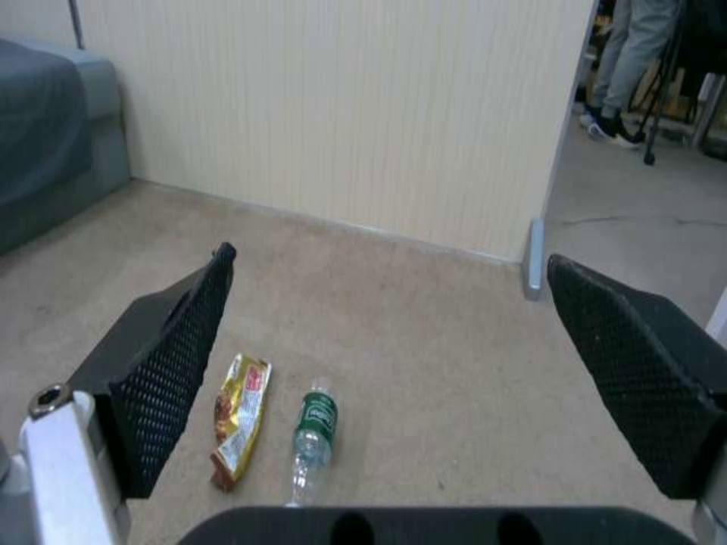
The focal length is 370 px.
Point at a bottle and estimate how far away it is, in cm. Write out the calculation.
Position in the image: (314, 432)
Opposite edges: (293, 439), (331, 446)
Size in the image = √((331 − 293)² + (446 − 439)²) = 39 px
Real size ≈ 5.4 cm
Depth = focal length × real size ÷ size in the image = 370 × 5.4 ÷ 39 = 51.2 cm
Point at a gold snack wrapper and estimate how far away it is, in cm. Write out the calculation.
Position in the image: (241, 398)
Opposite edges: (214, 418), (259, 428)
Size in the image = √((259 − 214)² + (428 − 418)²) = 46 px
Real size ≈ 7.0 cm
Depth = focal length × real size ÷ size in the image = 370 × 7.0 ÷ 46 = 56.3 cm
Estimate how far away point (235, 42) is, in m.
1.00
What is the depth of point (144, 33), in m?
1.03
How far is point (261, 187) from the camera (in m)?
1.13
